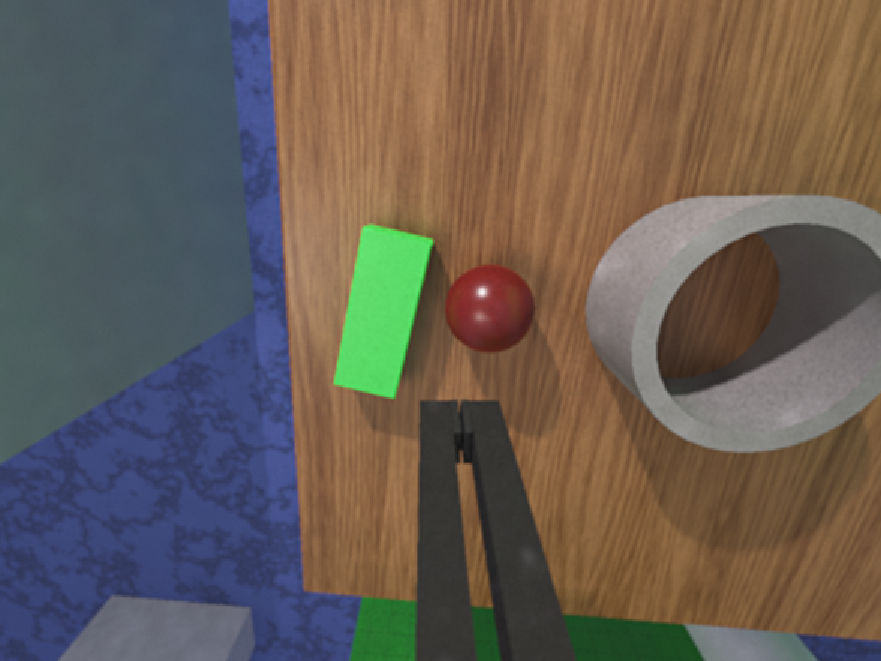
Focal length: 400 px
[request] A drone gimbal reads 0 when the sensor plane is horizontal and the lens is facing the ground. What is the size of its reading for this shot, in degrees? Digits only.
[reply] 18
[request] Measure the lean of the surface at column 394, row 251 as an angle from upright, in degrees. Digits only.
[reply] 90
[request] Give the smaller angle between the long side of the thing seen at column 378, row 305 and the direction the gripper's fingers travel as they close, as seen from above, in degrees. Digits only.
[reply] 77
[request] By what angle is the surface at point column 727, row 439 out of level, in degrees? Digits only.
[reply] 1
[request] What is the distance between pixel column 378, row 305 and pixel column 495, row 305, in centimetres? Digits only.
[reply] 5
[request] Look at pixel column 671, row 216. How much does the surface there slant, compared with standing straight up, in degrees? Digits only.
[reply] 0
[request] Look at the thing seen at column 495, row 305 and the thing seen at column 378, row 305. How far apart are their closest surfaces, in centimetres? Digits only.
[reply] 1
